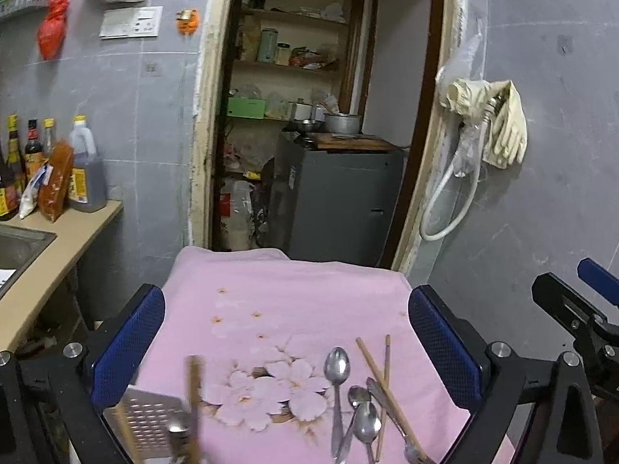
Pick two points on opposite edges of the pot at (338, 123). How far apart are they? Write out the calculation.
Real size ≈ 18.0 cm
Edges: (325, 122), (360, 125)
Size in the image = √((360 - 325)² + (125 - 122)²) = 35 px
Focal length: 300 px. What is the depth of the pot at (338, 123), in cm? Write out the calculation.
Depth = focal length × real size / size in the image = 300 × 18.0 / 35 = 154.3 cm
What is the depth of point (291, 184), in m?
1.285
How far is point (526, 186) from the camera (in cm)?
58.7
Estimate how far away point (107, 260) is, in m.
0.808
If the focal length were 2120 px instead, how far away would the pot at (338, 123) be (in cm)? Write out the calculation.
Depth = focal length × real size / size in the image = 2120 × 18.0 / 35 = 1090.3 cm
